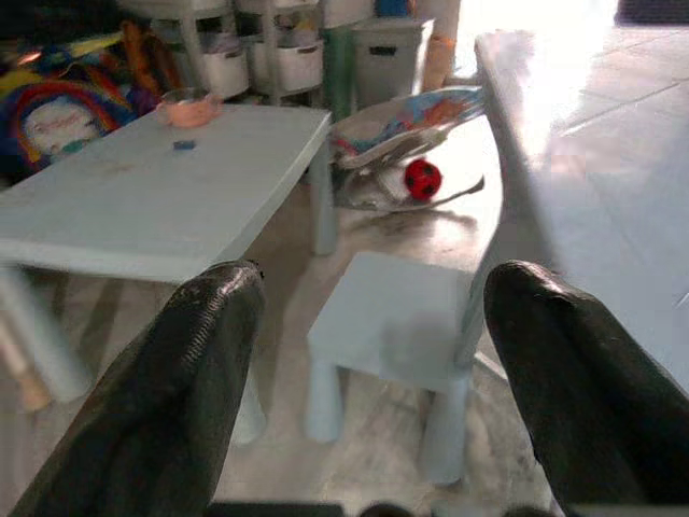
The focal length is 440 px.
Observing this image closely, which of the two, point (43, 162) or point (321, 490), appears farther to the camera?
point (43, 162)

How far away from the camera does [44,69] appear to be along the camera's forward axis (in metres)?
1.201

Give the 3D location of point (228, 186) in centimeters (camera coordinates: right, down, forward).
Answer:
(-22.8, -13.5, 84.7)

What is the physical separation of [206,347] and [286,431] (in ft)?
3.047

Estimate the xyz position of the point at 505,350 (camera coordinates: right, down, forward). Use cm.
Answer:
(3.3, 2.0, 9.3)

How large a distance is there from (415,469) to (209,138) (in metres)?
0.856

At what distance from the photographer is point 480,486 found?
0.838m

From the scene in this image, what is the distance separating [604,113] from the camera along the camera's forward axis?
0.363m

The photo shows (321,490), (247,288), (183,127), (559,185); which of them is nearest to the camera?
(247,288)

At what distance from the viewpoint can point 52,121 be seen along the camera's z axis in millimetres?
1134

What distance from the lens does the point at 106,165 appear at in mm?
933

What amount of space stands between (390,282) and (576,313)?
2.703 feet

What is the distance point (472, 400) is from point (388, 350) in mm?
354

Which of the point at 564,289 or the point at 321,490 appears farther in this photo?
the point at 321,490

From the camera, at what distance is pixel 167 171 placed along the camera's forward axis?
902mm

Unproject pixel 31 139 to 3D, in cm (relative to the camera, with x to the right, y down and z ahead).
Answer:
(-80.2, -29.9, 111.7)

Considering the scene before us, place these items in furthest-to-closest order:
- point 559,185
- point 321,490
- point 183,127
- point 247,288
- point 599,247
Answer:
point 183,127 → point 321,490 → point 559,185 → point 599,247 → point 247,288

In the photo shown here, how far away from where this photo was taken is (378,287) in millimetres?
883

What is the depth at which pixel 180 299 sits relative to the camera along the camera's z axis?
7.6 centimetres

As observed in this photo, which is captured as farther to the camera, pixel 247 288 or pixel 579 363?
pixel 247 288

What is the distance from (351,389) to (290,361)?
6.61 inches

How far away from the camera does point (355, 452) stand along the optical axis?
887 millimetres

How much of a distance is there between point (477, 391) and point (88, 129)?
119.8 cm
